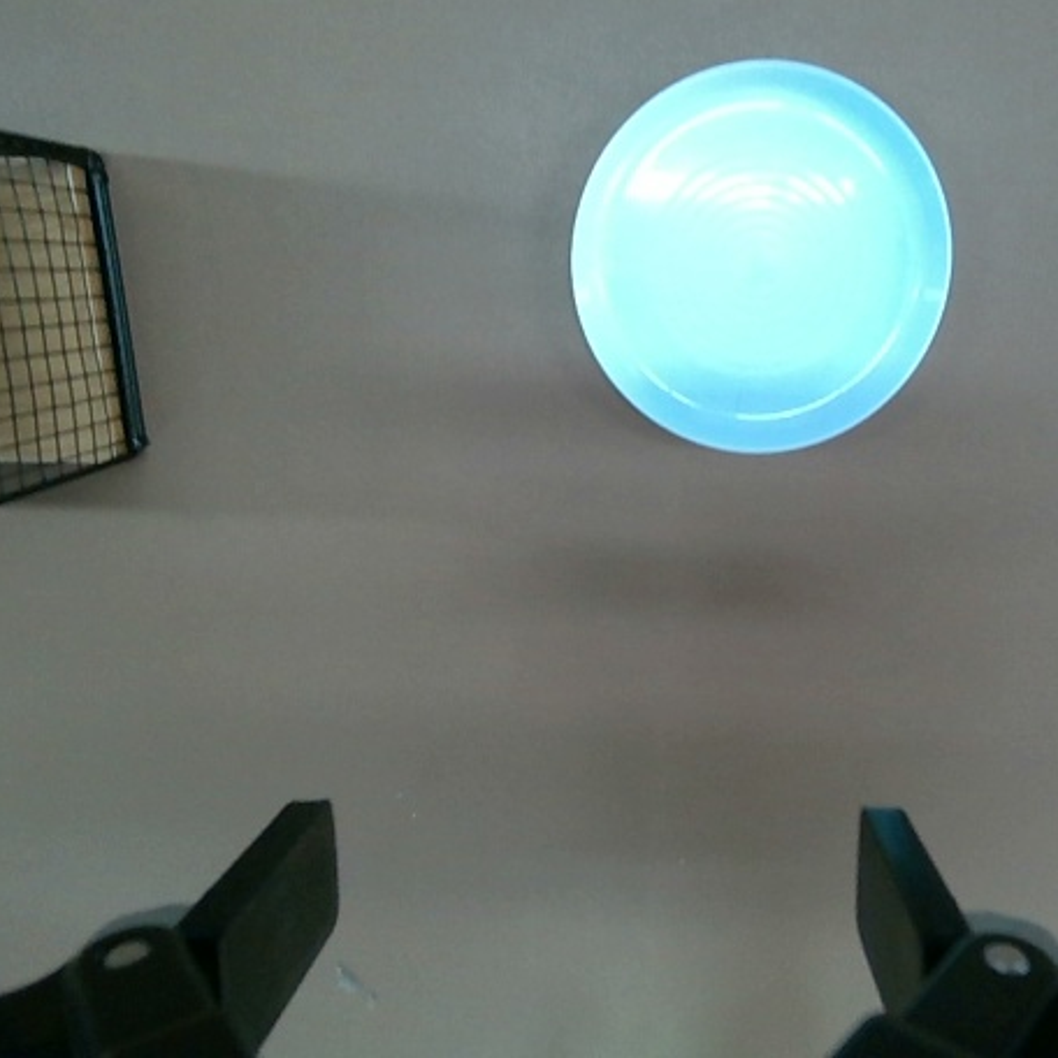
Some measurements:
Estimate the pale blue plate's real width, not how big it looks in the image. 18.7 centimetres.
